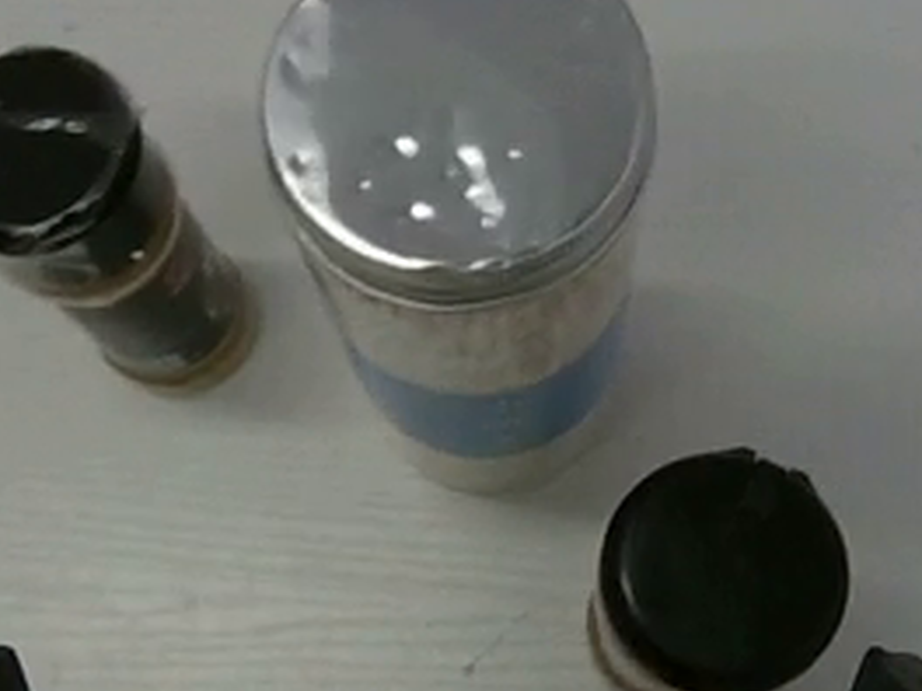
**Question:** What distance separates the black-lidded jar at pixel (47, 176) from the camera? Answer in mm. Answer in JSON.
**Answer:** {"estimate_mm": 246}

**Question:** width of the black lid at pixel (724, 581)? Answer in mm. Answer in JSON.
**Answer:** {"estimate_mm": 40}

**Question:** How far is the grey-lidded jar at pixel (459, 99) from the black lid at pixel (724, 581)? Answer in mm. Answer in JSON.
**Answer:** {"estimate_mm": 87}

**Question:** which is deeper the black lid at pixel (724, 581) or the blue label at pixel (466, 424)
Answer in JSON.
**Answer:** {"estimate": "blue label"}

